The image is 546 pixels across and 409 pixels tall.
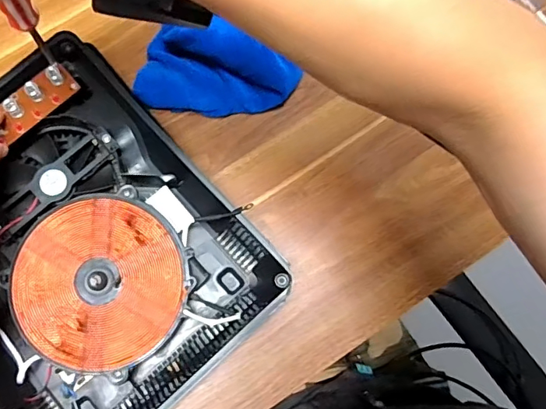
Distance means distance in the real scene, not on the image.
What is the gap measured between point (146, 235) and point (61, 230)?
80 mm

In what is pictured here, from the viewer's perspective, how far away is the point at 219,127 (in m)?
0.515

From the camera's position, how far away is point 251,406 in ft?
1.503

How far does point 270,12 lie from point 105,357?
1.045 feet

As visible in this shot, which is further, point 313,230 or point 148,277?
point 313,230

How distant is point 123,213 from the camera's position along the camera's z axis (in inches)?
16.94

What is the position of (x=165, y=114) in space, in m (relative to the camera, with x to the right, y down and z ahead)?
(-0.120, -0.097, 0.517)

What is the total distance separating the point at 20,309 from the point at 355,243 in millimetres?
328

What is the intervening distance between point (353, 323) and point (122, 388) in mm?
230

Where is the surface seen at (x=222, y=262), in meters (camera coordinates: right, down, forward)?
(-0.052, 0.057, 0.465)

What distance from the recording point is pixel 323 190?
51.5 cm

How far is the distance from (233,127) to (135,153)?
0.353 ft

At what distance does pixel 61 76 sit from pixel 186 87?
0.124m

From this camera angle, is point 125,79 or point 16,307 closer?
point 16,307

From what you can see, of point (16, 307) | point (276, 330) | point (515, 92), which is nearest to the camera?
point (515, 92)

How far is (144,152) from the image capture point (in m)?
0.481

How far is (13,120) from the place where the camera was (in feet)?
1.445

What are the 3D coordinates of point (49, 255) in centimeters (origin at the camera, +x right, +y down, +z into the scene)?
(-20.5, 4.7, 41.7)

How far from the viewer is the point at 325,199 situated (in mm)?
514

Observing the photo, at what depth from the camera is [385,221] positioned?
51.5cm

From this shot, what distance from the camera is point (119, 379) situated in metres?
0.396

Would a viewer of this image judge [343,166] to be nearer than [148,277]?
No

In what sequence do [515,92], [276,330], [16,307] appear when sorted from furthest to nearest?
1. [276,330]
2. [16,307]
3. [515,92]
